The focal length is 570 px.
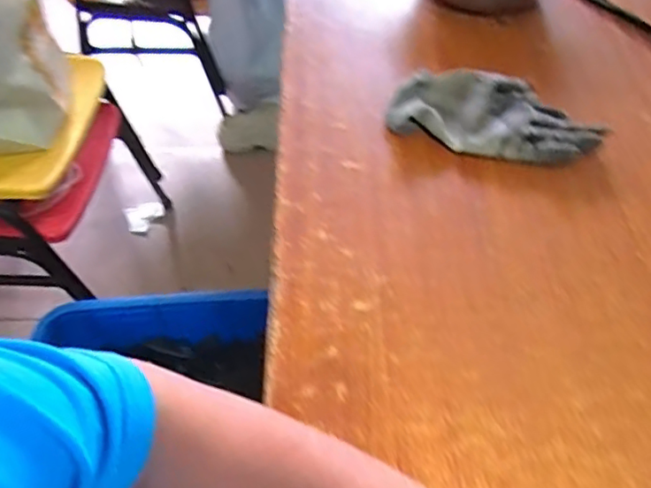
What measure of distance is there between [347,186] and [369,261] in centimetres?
8.7

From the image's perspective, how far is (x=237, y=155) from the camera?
1.408m

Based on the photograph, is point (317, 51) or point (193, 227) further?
point (193, 227)

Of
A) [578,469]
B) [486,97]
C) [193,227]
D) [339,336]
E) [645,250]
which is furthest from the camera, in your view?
[193,227]

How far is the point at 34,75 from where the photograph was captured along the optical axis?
770 millimetres

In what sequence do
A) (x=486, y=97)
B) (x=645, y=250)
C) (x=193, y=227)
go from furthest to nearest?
(x=193, y=227), (x=486, y=97), (x=645, y=250)

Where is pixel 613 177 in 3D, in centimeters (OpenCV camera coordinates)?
(27.0, -6.3, 53.3)

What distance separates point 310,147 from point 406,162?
9.5 cm

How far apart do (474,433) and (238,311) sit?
1.622 ft

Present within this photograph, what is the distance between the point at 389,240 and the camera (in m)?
0.493

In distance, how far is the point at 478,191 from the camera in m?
0.525

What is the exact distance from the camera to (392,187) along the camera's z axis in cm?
53.5

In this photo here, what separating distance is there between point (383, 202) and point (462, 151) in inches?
3.91

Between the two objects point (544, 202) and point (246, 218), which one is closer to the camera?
point (544, 202)

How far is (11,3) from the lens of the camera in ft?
2.422

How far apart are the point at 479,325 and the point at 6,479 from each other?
339 millimetres

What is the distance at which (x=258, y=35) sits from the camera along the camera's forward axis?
135.0 centimetres

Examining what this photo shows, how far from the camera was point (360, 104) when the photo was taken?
23.77 inches

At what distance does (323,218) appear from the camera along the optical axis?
505 millimetres

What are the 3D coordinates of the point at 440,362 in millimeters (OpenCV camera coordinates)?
(86, 88, 423)

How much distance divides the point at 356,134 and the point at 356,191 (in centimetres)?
7.6

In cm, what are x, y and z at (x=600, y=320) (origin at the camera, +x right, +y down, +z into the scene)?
(21.4, 6.0, 44.2)
